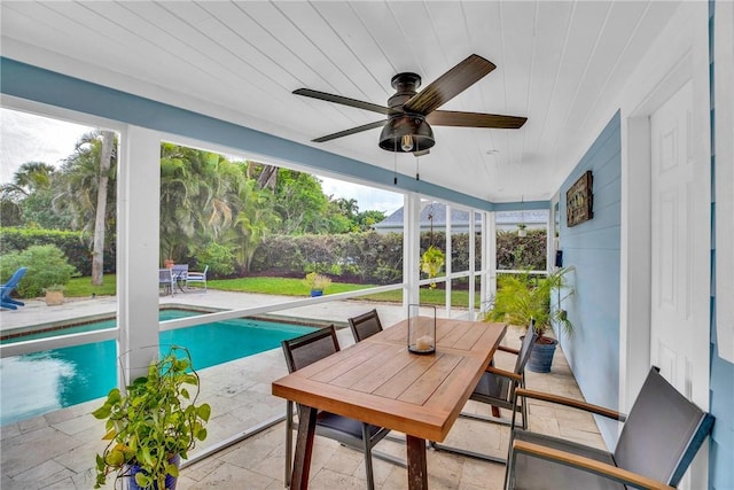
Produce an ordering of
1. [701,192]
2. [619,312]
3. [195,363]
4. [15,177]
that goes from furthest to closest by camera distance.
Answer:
[195,363] → [619,312] → [15,177] → [701,192]

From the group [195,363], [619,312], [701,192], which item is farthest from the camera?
[195,363]

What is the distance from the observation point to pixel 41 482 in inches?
73.9

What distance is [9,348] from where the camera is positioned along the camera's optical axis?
171cm

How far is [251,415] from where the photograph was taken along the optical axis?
291 cm

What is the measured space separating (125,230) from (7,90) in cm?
82

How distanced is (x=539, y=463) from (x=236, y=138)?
277 cm

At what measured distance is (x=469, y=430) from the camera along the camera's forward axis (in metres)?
2.73

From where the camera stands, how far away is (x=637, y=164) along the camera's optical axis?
1.99 metres

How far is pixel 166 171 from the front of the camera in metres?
2.36

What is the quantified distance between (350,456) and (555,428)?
167 centimetres

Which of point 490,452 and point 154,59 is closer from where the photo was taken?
point 154,59

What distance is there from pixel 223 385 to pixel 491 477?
7.57ft

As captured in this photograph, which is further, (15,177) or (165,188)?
(165,188)

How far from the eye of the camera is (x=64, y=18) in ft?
4.99

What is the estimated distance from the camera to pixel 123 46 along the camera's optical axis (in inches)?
68.1

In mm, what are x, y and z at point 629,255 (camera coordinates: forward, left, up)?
(2021, -1534, -60)

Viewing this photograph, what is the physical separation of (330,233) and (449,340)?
6.36ft

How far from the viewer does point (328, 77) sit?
2002 mm

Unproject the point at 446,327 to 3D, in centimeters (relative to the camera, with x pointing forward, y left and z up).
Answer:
(307, -71, -73)

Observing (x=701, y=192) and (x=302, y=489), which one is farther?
(x=302, y=489)

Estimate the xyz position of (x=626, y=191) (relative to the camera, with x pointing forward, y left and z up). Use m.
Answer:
(2.03, -1.53, 0.32)

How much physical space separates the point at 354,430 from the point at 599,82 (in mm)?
2475
